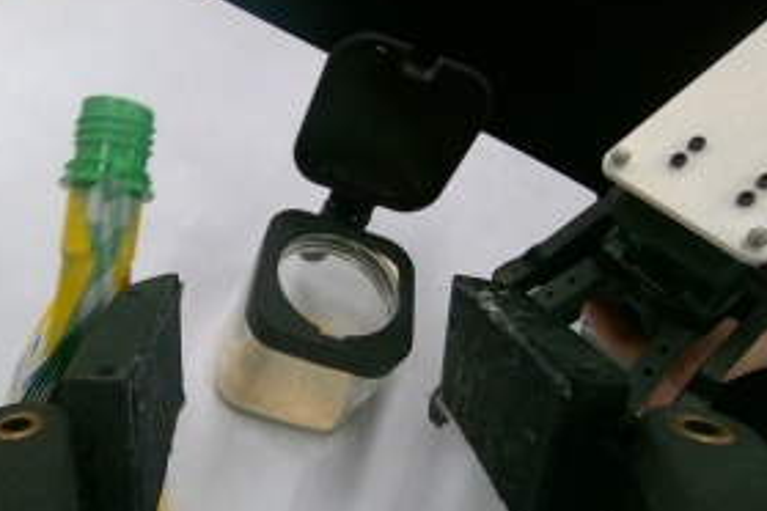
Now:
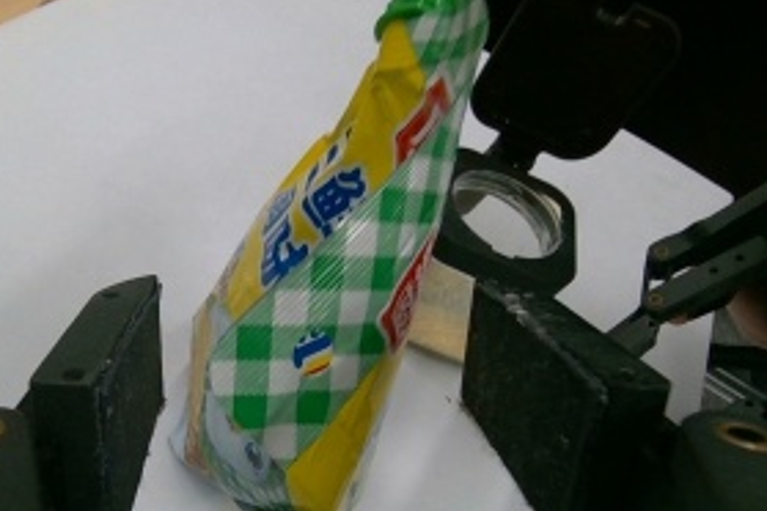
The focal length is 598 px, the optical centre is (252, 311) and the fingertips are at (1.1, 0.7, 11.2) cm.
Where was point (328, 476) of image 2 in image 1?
out of view
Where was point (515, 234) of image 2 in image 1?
[359, 298]
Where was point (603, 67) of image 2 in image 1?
[422, 120]
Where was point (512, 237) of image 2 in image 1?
[355, 299]
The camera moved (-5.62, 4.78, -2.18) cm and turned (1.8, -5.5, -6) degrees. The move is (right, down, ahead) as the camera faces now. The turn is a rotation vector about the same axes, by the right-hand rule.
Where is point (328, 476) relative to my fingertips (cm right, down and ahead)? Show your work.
Match in image 1: out of view, so can't triangulate
Estimated depth ≈ 16.4 cm
Right of the camera = (x - centre x) · depth / focal length = (328 - 252) · 16.4 / 598 = 2.1 cm
Down from the camera = (y - centre y) · depth / focal length = (476 - 311) · 16.4 / 598 = 4.5 cm
Offset = (right, down, depth) - fingertips = (2.1, 4.5, 16.4) - (1.1, 0.7, 11.2) = (1.0, 3.8, 5.2) cm
Would closing now pinch that exact spot? no
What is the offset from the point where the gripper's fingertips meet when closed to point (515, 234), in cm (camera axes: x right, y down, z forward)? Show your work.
Match in image 1: (359, 298)
Lens distortion: small
Without the rotation = (359, 298) rotated by (-1.8, 5.5, 6) degrees = (419, 331)
Parallax in y = 331 - 234 = 97 px
Pixels from centre = 331 - 311 = 20 px
Depth = (focal length · move down - pixels from centre · move ahead) / parallax = (598 · 4.78 - 20 · (-2.18)) / 97 = (2858.44 - (-43.6)) / 97 = 2902.04 / 97 = 29.9 cm
Right of the camera = (x - centre x) · depth / focal length = (515 - 252) · 29.9 / 598 = 13.2 cm
Down from the camera = (y - centre y) · depth / focal length = (234 - 311) · 29.9 / 598 = -3.8 cm
Offset = (right, down, depth) - fingertips = (13.2, -3.8, 29.9) - (1.1, 0.7, 11.2) = (12.1, -4.5, 18.7) cm
Would closing now pinch that exact spot? no
